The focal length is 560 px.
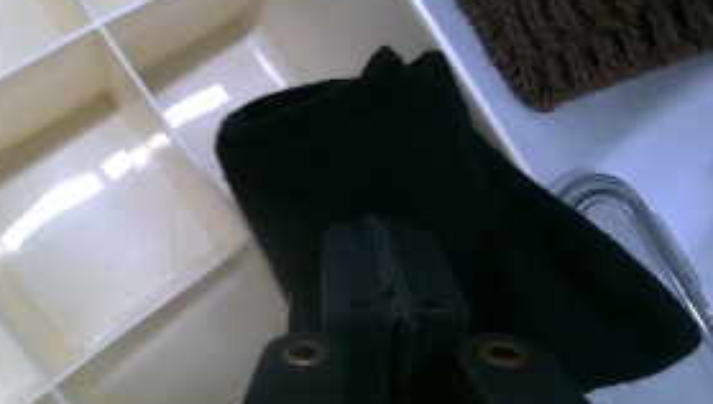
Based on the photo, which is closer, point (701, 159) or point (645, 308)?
point (645, 308)

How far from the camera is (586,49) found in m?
0.201

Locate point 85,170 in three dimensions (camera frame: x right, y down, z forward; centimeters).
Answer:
(-8.4, -1.0, 16.7)

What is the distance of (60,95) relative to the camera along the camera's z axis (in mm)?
150

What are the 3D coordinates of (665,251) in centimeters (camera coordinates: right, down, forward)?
(13.7, 2.3, 25.5)

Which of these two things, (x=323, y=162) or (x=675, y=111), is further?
(x=675, y=111)

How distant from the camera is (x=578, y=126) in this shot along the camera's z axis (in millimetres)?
248

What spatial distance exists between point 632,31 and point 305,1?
0.338 feet

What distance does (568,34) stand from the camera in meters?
0.202

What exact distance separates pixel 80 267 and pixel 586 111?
212 millimetres

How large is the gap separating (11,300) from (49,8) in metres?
0.089

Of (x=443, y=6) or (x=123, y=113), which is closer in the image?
(x=123, y=113)

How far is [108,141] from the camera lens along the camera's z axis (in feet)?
0.560

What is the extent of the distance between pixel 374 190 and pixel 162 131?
0.249ft

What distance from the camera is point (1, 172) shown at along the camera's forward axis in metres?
0.157

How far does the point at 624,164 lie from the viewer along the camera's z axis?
0.256m

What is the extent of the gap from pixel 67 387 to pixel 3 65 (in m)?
0.098

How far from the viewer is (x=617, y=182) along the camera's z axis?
0.248 metres

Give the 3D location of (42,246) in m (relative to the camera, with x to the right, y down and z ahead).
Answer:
(-0.094, 0.013, 0.159)

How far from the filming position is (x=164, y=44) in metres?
0.170

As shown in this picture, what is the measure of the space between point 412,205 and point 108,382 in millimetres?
119

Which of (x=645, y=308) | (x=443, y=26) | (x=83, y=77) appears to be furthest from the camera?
(x=443, y=26)

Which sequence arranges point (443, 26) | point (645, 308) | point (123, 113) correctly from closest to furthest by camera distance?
1. point (645, 308)
2. point (123, 113)
3. point (443, 26)
